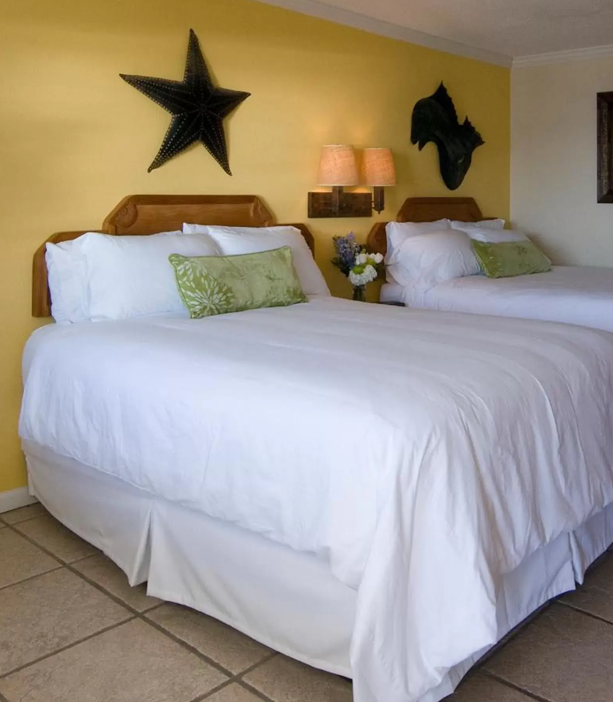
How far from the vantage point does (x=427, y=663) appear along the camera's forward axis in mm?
1787

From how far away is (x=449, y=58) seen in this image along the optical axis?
17.8ft

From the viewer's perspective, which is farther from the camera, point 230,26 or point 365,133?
point 365,133

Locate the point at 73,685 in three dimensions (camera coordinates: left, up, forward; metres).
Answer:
(0.61, -0.89, 2.15)

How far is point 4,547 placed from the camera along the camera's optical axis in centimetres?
302

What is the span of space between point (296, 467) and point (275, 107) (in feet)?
9.13

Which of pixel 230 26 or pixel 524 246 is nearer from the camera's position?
pixel 230 26

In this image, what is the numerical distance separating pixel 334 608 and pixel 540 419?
29.4 inches

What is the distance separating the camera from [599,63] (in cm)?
557

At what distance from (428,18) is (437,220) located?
1251mm

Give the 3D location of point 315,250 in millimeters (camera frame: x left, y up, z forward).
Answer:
(-54, 574, 4615)

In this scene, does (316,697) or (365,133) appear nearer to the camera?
(316,697)

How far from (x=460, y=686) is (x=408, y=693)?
40 centimetres

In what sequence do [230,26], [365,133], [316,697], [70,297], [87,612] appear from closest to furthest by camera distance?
[316,697], [87,612], [70,297], [230,26], [365,133]

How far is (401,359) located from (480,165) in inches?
152

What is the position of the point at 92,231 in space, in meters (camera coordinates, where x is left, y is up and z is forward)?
(0.93, 0.52, 3.54)

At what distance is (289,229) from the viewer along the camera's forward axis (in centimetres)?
405

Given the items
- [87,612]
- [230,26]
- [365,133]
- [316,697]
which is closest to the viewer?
[316,697]

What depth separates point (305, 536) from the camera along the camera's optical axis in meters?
1.97

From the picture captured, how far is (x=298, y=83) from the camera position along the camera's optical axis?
4388 mm

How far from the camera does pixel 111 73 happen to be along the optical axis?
3.56 m

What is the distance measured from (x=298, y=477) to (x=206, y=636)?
0.71 meters

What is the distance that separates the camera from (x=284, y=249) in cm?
363
